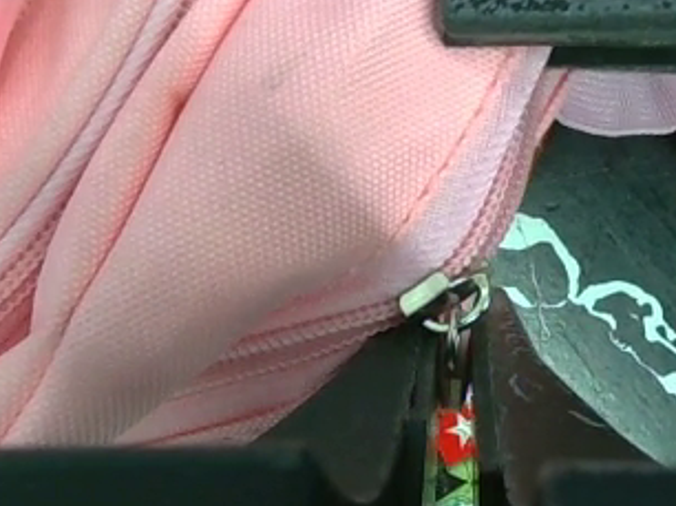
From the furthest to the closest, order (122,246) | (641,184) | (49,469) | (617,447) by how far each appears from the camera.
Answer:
(641,184), (122,246), (617,447), (49,469)

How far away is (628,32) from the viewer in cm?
9.9

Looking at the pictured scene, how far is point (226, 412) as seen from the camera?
144 mm

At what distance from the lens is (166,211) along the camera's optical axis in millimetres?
124

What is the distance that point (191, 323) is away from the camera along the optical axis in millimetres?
127

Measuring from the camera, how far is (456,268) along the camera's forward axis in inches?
4.93

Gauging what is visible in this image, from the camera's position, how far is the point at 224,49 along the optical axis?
0.125 meters

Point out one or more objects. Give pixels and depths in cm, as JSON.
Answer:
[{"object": "metal slider", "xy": [449, 299], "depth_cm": 12.7}]

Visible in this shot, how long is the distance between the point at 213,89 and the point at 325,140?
1.9 cm

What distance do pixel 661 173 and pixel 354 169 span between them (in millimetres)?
181

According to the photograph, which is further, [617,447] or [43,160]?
[43,160]

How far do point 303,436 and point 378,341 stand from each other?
0.031 m

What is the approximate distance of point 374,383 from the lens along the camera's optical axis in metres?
0.100

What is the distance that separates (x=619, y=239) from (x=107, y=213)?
0.184 m

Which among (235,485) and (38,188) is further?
(38,188)

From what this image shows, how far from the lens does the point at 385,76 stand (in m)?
0.119

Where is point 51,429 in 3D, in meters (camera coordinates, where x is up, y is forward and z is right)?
(-0.026, 0.136, -0.042)

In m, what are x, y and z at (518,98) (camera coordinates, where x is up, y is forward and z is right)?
(0.023, 0.123, 0.026)
